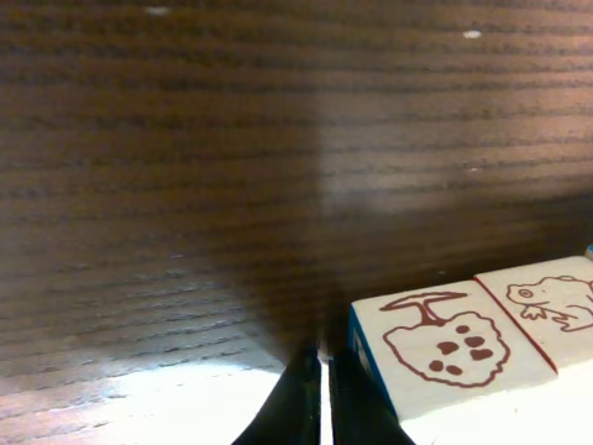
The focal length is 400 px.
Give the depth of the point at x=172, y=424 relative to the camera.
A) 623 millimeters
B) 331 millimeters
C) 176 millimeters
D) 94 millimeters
D)

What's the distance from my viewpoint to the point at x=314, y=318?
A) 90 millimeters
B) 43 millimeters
A)

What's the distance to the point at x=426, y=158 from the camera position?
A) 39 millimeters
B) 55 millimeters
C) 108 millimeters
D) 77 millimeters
D)

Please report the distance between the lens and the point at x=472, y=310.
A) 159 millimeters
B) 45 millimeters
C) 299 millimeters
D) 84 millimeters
D)

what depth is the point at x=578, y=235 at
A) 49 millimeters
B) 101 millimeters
B)

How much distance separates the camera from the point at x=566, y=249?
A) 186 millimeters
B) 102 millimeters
B)

